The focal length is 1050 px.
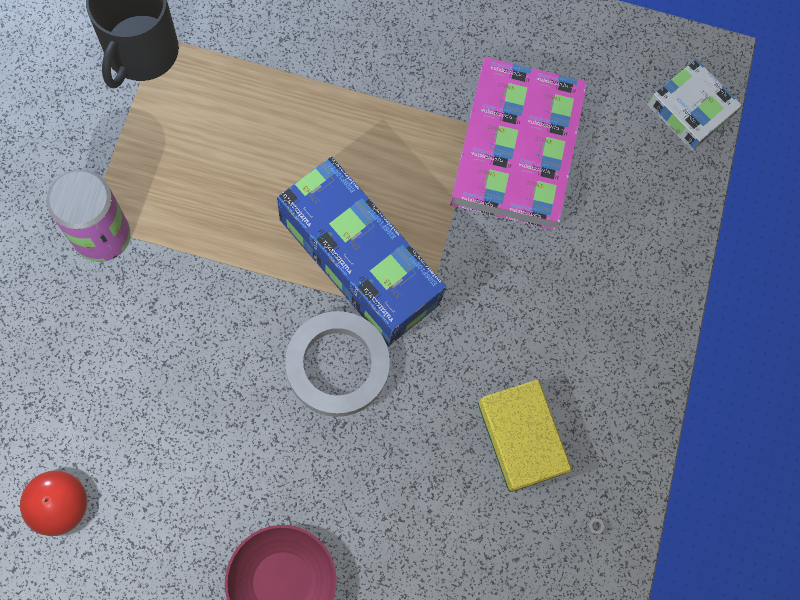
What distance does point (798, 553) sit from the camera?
189.8cm

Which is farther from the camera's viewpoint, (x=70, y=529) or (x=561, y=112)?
(x=561, y=112)

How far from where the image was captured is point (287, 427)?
45.99 inches

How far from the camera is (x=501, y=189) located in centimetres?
123.0

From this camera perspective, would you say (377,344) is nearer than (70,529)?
No

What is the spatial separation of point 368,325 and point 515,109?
0.319m

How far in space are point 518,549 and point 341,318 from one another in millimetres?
319

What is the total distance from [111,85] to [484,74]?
43.7 cm

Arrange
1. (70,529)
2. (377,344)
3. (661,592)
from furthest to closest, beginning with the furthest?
(661,592)
(377,344)
(70,529)

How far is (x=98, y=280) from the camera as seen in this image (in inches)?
47.15

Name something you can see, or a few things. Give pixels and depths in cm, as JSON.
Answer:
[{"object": "book", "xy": [519, 144], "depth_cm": 124.7}, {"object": "can", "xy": [88, 215], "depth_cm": 108.8}]

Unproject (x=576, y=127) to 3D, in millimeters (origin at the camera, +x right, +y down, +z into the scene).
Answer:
(210, -206, 1258)

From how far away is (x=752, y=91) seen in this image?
7.019 feet

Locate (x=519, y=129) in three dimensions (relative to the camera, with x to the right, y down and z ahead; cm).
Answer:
(14.2, -20.2, 125.2)

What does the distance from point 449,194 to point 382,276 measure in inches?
6.69

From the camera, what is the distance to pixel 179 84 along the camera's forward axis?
4.156ft

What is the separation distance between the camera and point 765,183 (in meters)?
2.087

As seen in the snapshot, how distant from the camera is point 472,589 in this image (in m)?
1.136
